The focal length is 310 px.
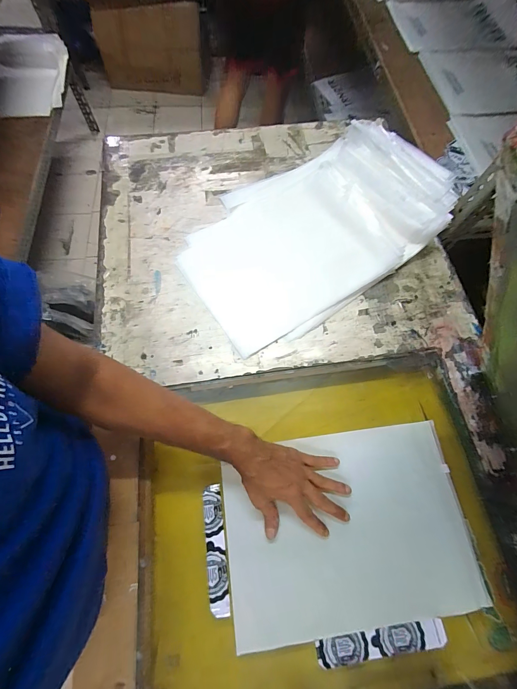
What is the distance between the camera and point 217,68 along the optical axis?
1.756 m

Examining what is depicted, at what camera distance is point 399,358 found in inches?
21.63

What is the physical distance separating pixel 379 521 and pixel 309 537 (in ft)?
0.359

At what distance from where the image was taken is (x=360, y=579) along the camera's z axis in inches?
17.03

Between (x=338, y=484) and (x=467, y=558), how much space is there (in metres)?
0.200

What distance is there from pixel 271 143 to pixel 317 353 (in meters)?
0.538

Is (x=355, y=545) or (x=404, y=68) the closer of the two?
(x=355, y=545)

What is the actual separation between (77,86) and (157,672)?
2.279m

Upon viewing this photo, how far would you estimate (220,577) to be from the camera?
42.2 centimetres

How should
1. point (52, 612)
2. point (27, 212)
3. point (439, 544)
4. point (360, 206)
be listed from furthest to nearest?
point (27, 212), point (360, 206), point (439, 544), point (52, 612)

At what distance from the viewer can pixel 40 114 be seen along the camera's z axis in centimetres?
129.6

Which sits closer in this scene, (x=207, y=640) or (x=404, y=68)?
(x=207, y=640)

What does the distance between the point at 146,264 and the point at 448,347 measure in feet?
1.947

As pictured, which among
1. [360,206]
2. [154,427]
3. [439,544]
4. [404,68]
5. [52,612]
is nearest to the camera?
[52,612]

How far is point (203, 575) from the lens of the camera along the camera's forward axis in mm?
454

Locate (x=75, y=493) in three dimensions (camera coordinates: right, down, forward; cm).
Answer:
(-16.7, 13.6, 28.0)

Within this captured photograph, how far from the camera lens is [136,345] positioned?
544 mm

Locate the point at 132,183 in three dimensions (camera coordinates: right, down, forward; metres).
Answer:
(-0.282, -0.360, 0.682)

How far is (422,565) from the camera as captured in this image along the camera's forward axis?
431 millimetres

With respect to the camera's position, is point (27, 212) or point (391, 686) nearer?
point (391, 686)

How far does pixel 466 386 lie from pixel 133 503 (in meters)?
0.572

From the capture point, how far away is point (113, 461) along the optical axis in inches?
18.79

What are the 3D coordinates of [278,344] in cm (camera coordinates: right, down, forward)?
(3.6, 0.0, 55.6)
